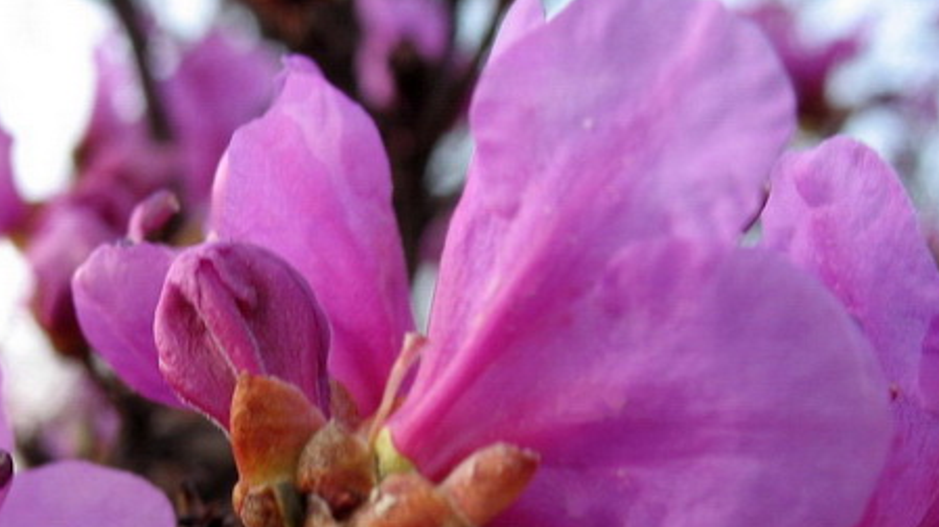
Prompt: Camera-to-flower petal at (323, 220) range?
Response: approximately 0.11m

